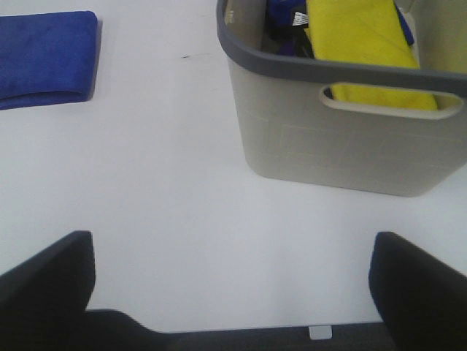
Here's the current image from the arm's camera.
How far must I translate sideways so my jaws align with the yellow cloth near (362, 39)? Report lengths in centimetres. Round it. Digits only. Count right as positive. +16
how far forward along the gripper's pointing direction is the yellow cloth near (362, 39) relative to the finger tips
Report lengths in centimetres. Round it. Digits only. 36
